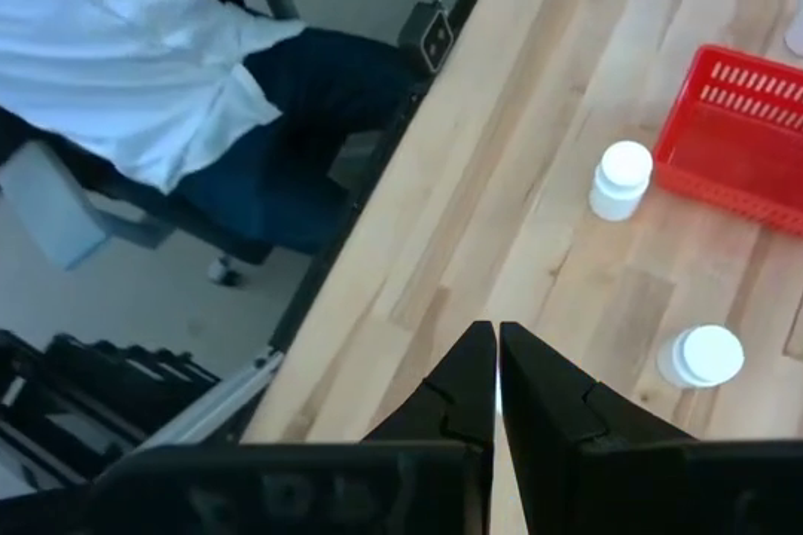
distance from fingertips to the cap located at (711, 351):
26.6 centimetres
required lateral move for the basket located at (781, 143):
Right
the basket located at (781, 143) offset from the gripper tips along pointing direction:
31.6 centimetres
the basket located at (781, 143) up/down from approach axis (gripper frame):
Up: 1.2 centimetres
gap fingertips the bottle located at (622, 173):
27.5 centimetres
